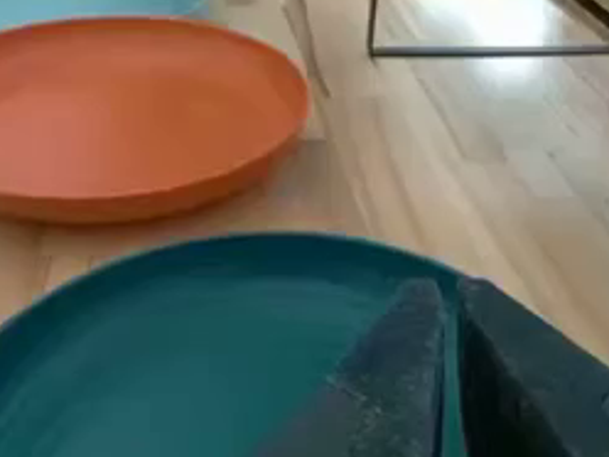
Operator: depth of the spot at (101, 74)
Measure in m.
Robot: 0.470 metres
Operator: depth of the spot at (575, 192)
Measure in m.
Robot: 0.406 metres
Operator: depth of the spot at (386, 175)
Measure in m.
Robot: 0.411 metres
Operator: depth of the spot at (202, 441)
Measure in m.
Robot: 0.262 metres
